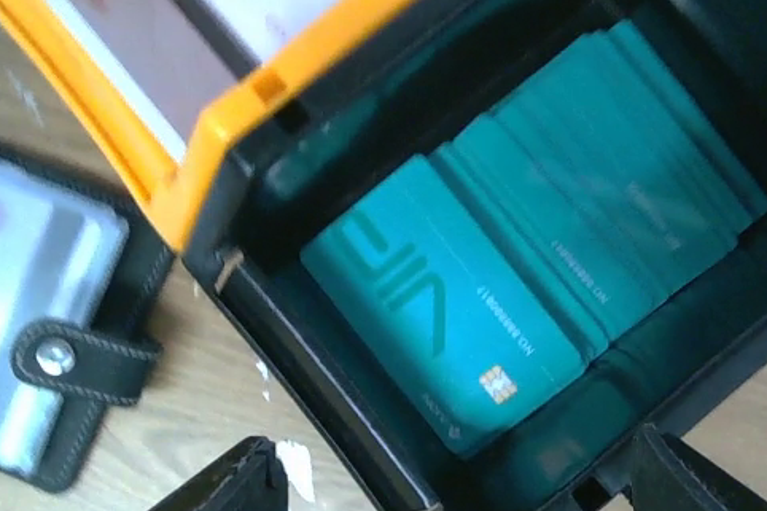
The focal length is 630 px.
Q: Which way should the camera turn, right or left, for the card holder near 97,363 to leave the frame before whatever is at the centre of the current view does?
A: Right.
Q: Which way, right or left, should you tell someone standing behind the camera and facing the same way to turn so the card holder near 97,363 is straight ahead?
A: Left.
